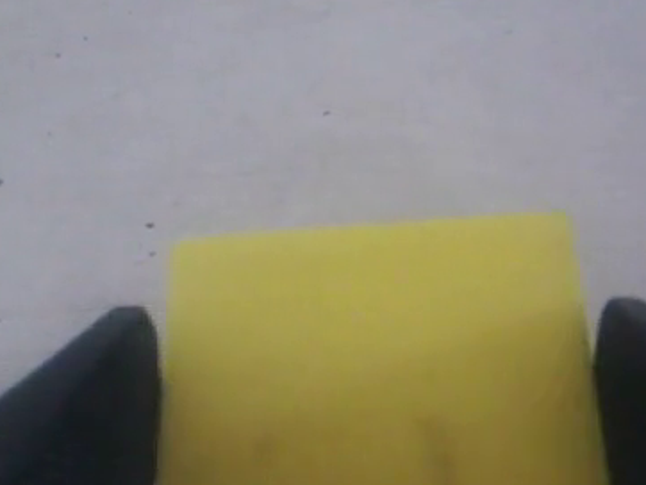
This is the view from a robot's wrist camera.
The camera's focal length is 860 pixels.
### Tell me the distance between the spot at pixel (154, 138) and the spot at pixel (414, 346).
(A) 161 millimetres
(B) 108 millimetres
B

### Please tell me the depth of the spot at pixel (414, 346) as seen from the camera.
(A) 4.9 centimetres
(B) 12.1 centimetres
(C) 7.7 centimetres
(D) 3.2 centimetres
B

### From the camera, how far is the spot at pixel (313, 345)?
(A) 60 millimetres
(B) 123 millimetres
B

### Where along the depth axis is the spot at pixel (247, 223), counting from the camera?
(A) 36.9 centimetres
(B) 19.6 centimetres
B

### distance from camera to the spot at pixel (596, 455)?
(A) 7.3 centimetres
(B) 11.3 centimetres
B

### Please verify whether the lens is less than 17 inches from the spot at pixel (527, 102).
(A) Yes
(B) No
A

